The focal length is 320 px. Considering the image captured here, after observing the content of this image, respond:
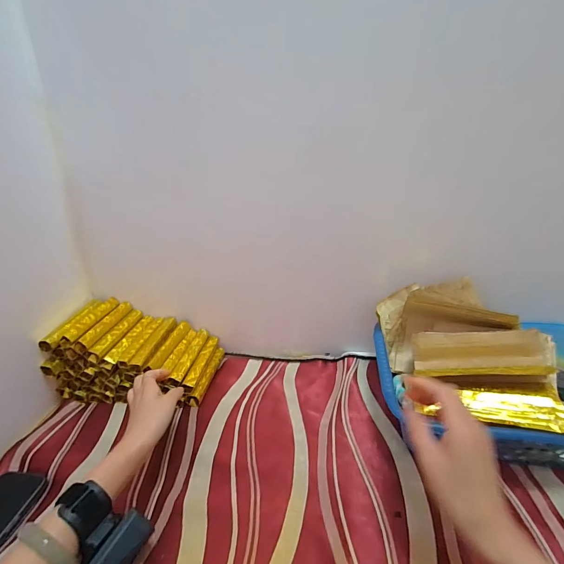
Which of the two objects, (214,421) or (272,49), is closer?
(214,421)

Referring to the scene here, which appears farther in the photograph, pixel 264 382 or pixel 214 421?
pixel 264 382

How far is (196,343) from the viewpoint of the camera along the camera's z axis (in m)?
0.593

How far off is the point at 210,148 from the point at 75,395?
2.562 feet

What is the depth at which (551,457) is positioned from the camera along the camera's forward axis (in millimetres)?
372

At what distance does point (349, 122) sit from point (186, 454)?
1.010m

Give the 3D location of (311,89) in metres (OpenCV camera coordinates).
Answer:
(0.093, -0.607, 1.004)

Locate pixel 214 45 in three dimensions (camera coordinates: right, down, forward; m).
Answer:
(-0.189, -0.666, 0.893)

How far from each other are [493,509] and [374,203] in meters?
0.935

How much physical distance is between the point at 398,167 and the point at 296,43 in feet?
1.557

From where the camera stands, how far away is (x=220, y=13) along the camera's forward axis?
85.5cm

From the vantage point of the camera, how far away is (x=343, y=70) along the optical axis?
0.963 meters

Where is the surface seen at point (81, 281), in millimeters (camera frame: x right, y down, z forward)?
(-386, -1, 612)

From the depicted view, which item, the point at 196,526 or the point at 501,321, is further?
the point at 501,321

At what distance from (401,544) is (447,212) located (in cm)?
82.0

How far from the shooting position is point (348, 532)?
1.117ft

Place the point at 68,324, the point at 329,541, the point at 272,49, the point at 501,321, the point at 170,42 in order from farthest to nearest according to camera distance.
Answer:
the point at 272,49, the point at 170,42, the point at 68,324, the point at 501,321, the point at 329,541

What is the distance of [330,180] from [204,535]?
996 mm

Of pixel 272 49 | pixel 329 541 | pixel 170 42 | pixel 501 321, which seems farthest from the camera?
pixel 272 49

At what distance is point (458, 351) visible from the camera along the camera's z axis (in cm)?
44.8

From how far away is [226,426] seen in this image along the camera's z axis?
1.587 ft

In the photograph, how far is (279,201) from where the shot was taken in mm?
1104

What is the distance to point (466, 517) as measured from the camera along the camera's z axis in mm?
251
